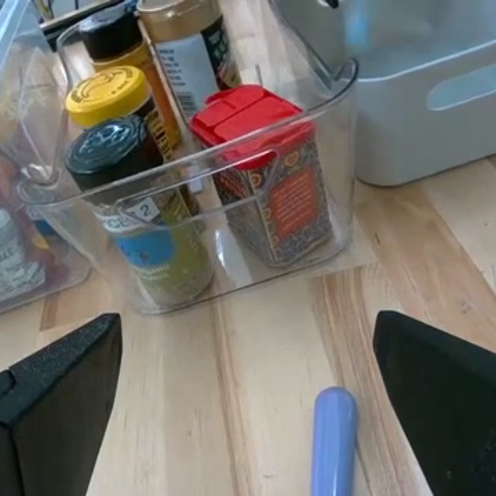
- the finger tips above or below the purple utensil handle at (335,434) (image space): above
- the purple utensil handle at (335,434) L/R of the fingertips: right
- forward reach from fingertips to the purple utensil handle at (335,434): 5.4 cm
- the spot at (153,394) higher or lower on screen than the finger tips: lower
